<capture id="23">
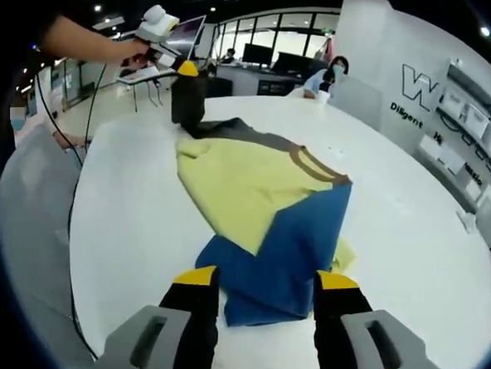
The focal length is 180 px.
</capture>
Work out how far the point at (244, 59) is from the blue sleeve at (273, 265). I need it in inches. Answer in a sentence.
The direct distance between the point at (244, 59) and the blue sleeve at (273, 265) works out to 117.2 inches.
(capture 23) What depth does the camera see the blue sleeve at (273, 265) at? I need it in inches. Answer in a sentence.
The camera depth at the blue sleeve at (273, 265) is 6.3 inches.
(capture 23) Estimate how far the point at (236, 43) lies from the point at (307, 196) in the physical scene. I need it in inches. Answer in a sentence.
Going straight from the point at (307, 196) to the point at (236, 43) covers 235.4 inches.
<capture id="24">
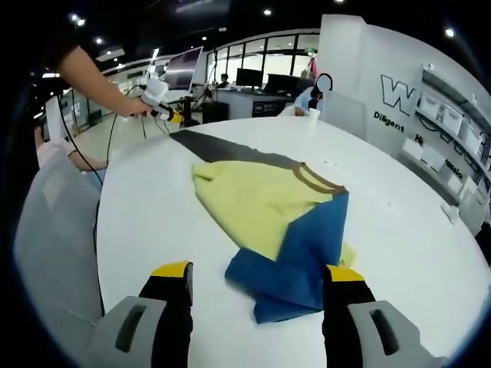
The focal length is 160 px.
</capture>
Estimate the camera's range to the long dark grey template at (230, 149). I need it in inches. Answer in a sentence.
The long dark grey template at (230, 149) lies at roughly 17.4 inches from the camera.
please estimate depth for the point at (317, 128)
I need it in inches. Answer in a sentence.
The point at (317, 128) appears at a camera distance of 30.6 inches.
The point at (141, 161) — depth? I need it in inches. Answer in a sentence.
The point at (141, 161) has a depth from the camera of 14.4 inches.
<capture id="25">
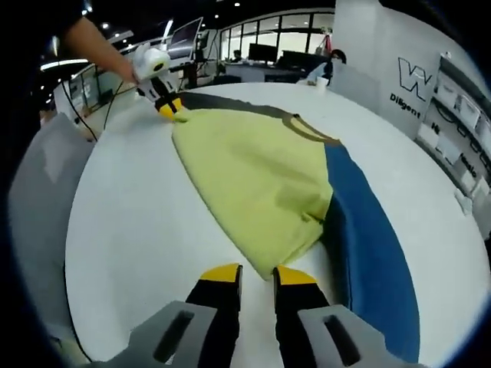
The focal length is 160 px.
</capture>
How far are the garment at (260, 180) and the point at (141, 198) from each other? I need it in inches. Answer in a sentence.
A string stretched from the garment at (260, 180) to the point at (141, 198) would measure 5.7 inches.
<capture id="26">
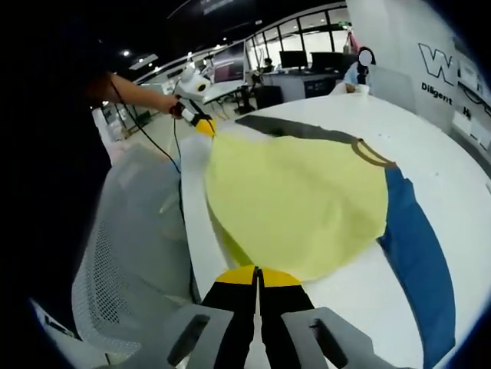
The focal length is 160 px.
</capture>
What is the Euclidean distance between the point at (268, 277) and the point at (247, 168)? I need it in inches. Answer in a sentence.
distance from the point at (268, 277) to the point at (247, 168) is roughly 11.2 inches
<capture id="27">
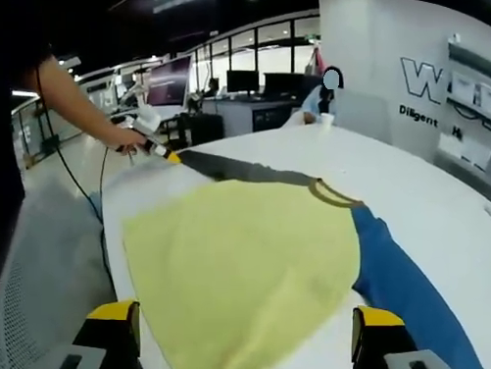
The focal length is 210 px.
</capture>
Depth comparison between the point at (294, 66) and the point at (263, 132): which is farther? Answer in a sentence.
Of the pair the point at (294, 66) and the point at (263, 132), the one farther out is the point at (294, 66).
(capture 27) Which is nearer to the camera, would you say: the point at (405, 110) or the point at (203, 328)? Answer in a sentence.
Comparing the point at (405, 110) and the point at (203, 328), the smaller distance from the camera belongs to the point at (203, 328).
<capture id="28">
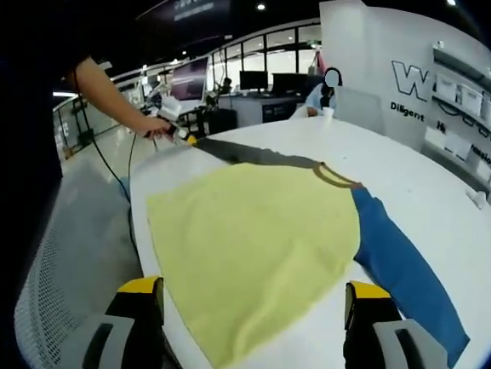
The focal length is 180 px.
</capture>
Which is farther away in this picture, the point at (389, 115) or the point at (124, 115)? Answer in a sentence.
Of the point at (389, 115) and the point at (124, 115), the more distant from the viewpoint is the point at (389, 115).
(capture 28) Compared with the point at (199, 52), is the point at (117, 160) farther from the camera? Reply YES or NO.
NO
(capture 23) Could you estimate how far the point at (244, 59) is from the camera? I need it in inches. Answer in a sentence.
From the look of it, the point at (244, 59) is 90.2 inches from the camera.
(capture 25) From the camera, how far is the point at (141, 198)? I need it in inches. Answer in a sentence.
The depth of the point at (141, 198) is 6.1 inches.
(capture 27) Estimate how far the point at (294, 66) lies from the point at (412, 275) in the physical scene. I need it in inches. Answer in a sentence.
Going straight from the point at (412, 275) to the point at (294, 66) covers 160.7 inches.
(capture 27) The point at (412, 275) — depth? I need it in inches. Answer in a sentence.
Along the camera's viewing axis, the point at (412, 275) is 8.7 inches out.
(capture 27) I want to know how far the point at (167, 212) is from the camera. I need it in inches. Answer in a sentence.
The distance from the camera to the point at (167, 212) is 15.1 inches.
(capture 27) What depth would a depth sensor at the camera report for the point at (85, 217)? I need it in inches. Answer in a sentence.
From where the picture was taken, the point at (85, 217) is about 12.7 inches away.
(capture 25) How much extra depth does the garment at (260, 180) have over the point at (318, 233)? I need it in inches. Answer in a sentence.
Along the optical axis, the garment at (260, 180) is offset behind the point at (318, 233) by 1.9 inches.
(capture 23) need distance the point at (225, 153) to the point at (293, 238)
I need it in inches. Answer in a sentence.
Going straight from the point at (225, 153) to the point at (293, 238) covers 7.6 inches.
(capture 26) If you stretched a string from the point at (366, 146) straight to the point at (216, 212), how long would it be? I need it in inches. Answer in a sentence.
Going straight from the point at (366, 146) to the point at (216, 212) covers 15.8 inches.
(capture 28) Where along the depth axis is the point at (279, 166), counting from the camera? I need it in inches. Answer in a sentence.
The z-distance from the camera to the point at (279, 166) is 17.9 inches.
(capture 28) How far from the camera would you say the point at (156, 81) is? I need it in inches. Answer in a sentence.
The distance between the camera and the point at (156, 81) comes out to 196.5 inches.
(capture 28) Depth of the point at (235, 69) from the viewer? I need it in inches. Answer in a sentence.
From where the picture was taken, the point at (235, 69) is about 185.8 inches away.
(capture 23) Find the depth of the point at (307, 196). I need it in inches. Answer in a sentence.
Relative to the camera, the point at (307, 196) sits at a depth of 10.0 inches.
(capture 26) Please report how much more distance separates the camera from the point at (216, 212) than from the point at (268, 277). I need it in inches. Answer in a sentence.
Measured from the camera, the point at (216, 212) sits behind the point at (268, 277) by 8.0 inches.
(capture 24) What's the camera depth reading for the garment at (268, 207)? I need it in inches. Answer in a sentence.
In camera coordinates, the garment at (268, 207) has a depth of 10.6 inches.
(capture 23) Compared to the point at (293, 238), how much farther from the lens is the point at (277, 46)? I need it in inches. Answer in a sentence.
How much farther the point at (277, 46) is than the point at (293, 238) from the camera: 122.0 inches.
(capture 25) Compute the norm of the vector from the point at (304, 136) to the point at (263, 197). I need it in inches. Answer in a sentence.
The straight-line distance between the point at (304, 136) and the point at (263, 197) is 6.8 inches.
